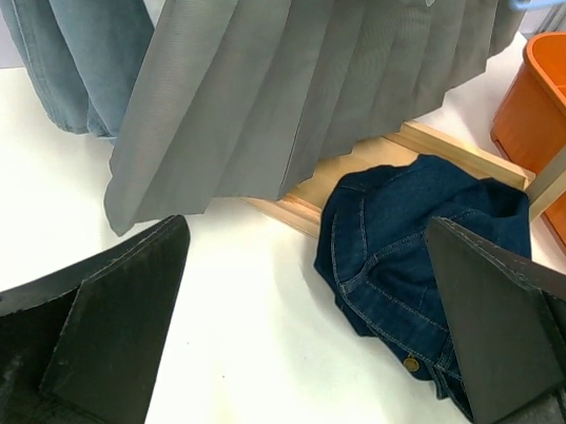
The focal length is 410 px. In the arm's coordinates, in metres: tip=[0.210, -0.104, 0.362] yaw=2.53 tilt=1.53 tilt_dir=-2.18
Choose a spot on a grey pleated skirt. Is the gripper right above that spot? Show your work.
Grey pleated skirt: at (294, 78)
Spot straight below the gripper: (268, 400)
Error right in the image ≈ -0.004 m
Error up in the image ≈ 0.224 m
Image right, in the arm's axes = (cos(yaw), sin(yaw)) = (cos(2.53), sin(2.53)) = (-0.819, 0.574)
Image up, in the arm's axes = (-sin(yaw), cos(yaw)) = (-0.574, -0.819)
Move = error right × image right + error up × image up = -0.004 × (-0.819, 0.574) + 0.224 × (-0.574, -0.819) = (-0.125, -0.186) m
Goal = tip + move = (0.210, -0.104) + (-0.125, -0.186) = (0.085, -0.290) m
Distance to move = √((-0.125)² + (-0.186)²) = 0.224 m
Lined up (within 0.02 m)? 0.224 ≥ 0.02, so no
